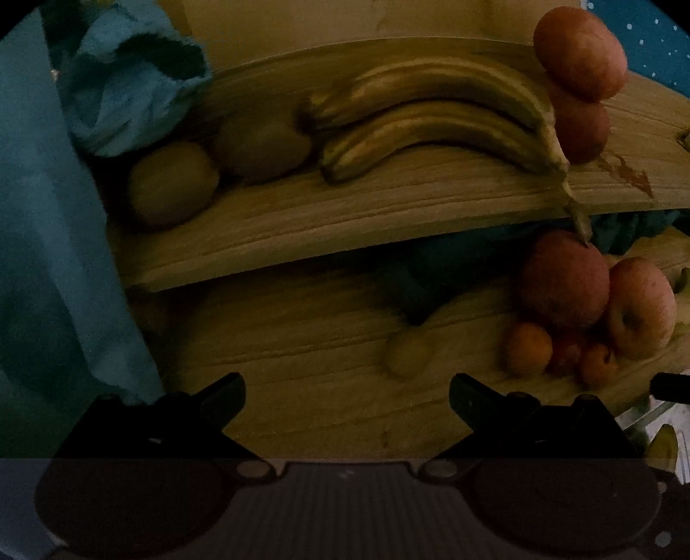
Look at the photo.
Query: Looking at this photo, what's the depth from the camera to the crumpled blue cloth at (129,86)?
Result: about 0.108m
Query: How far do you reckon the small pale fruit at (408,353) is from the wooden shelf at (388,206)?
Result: about 0.082m
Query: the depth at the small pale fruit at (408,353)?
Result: about 0.178m
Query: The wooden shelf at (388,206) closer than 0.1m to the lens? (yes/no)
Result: no
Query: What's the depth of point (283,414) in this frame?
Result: about 0.176m
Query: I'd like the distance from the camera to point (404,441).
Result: about 0.161m
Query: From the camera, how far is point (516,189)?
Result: about 0.160m
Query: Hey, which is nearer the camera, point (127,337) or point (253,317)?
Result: point (127,337)
